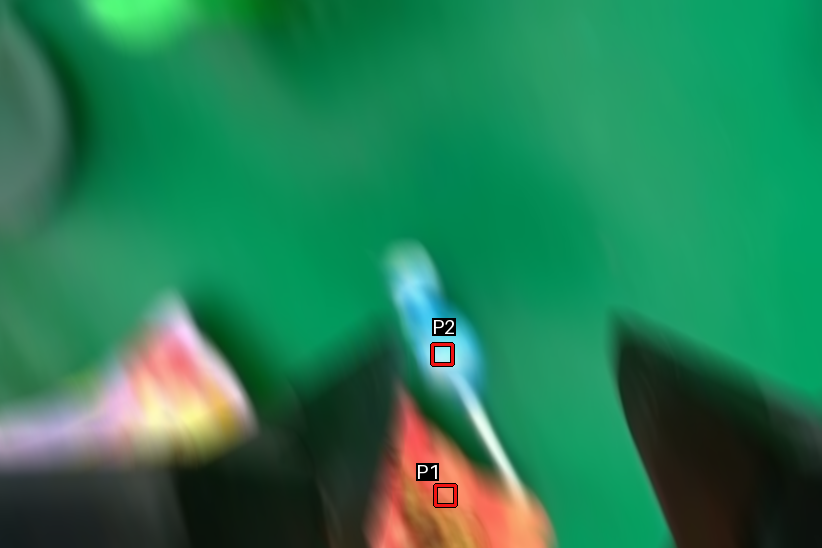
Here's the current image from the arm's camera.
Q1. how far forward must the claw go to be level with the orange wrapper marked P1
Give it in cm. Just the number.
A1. 2

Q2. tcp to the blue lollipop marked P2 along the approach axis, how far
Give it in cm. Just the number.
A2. 3

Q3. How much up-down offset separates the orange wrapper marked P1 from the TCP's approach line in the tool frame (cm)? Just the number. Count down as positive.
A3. 6

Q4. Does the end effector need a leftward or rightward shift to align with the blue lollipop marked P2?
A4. left

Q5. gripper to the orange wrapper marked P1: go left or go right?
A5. left

